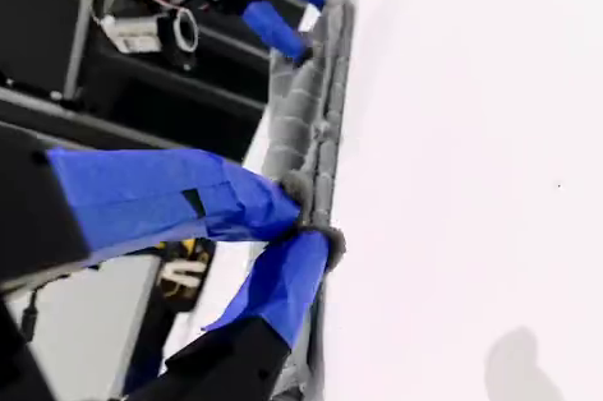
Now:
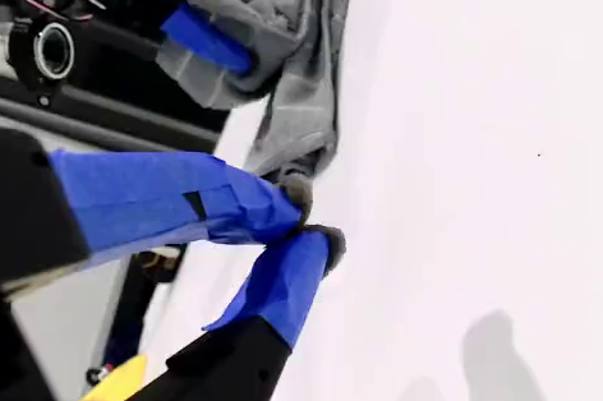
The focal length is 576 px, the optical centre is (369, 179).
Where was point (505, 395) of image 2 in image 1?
out of view
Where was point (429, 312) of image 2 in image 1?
[451, 331]
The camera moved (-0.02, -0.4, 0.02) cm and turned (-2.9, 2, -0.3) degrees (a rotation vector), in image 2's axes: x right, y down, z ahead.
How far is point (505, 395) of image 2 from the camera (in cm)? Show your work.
In image 1: out of view, so can't triangulate
Depth by eye ≈ 15.0 cm
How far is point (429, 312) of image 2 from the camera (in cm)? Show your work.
In image 1: (451, 331)
Lens distortion: small
With the camera's turn undone = (451, 331) rotated by (2.9, -2, 0.3) degrees = (429, 300)
Parallax in y = 300 - 312 = -12 px
Pixels from centre = 300 - 179 = 121 px
Depth = (focal length · move down - pixels from centre · move ahead) / parallax = (576 · (-0.4) - 121 · 0.02) / (-12) = (-230.4 - 2.42) / (-12) = -232.82 / (-12) = 19.4 cm
